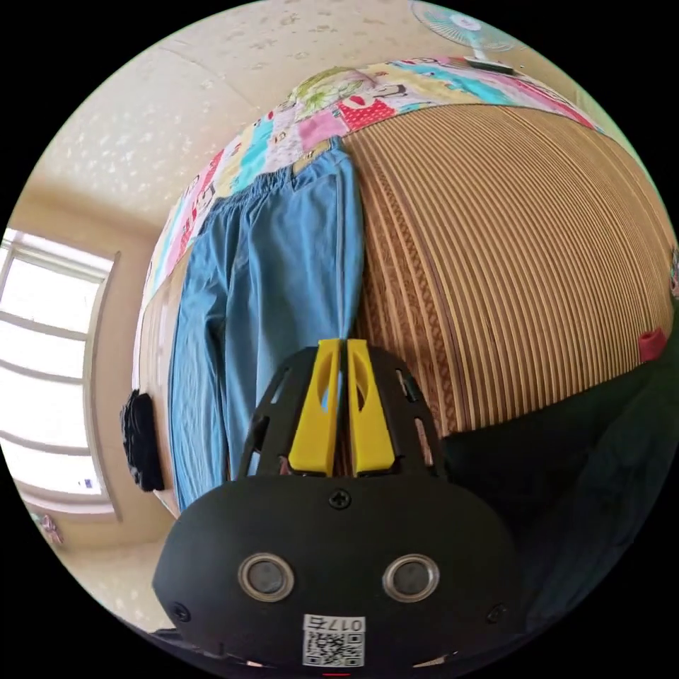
[request] I'd like to know the distance between the spot at (x=381, y=320) and the spot at (x=482, y=218). (Unit: cm)
[reply] approx. 11.9 centimeters
[request] Range to the spot at (x=482, y=218) (cm)?
[reply] approx. 11.2 centimeters
[request] As seen in the photo, which lies farther from the camera: the spot at (x=303, y=408) or the spot at (x=204, y=195)?
[reply] the spot at (x=204, y=195)
[request] What's the range from the camera to the spot at (x=303, y=221) (cm)?
[reply] approx. 18.7 centimeters
[request] Which has the larger depth value, the spot at (x=513, y=322) or the spot at (x=433, y=181)?
[reply] the spot at (x=433, y=181)
[request] How far back from the lens is the spot at (x=381, y=320) (cm)?
[reply] approx. 14.1 centimeters
